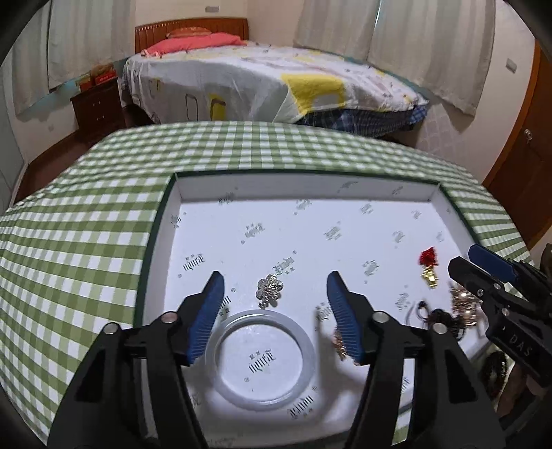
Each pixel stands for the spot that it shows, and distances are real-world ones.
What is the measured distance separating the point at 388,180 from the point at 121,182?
0.325 m

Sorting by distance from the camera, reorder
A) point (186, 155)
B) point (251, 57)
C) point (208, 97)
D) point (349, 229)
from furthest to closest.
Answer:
point (251, 57), point (208, 97), point (186, 155), point (349, 229)

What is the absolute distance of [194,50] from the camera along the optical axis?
119.2 cm

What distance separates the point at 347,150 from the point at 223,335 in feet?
1.099

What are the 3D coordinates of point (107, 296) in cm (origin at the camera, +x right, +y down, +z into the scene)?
(-13.9, 6.0, 12.6)

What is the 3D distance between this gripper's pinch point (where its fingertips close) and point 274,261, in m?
0.038

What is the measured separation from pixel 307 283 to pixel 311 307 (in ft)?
0.066

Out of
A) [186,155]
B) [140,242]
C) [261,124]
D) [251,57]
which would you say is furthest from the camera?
[251,57]

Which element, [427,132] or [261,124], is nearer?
[261,124]

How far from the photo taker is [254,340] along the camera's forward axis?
0.414 ft

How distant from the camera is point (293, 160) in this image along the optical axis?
0.953ft

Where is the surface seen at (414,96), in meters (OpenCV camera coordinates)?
(0.876, -0.800, 0.962)

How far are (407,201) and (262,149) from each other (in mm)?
224

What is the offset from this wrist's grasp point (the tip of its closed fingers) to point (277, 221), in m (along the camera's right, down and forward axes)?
(0.002, -0.036, 0.065)

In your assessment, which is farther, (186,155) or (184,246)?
(186,155)

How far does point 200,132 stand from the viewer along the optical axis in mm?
338

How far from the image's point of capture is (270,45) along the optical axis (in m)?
1.686

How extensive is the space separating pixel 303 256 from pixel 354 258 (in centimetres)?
4.6

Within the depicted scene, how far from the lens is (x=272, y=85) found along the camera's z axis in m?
0.368

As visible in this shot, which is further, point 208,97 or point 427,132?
point 427,132

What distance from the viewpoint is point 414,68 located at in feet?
3.143

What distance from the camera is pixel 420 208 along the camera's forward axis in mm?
236

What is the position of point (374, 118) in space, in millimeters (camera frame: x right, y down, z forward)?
(385, -408, 695)

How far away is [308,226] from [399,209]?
0.414 ft

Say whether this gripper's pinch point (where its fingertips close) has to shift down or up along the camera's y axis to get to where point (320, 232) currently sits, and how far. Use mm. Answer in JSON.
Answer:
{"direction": "up", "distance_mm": 26}

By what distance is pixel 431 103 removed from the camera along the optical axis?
107.3cm

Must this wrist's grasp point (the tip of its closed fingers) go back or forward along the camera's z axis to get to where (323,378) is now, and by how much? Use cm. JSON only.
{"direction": "back", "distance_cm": 1.9}
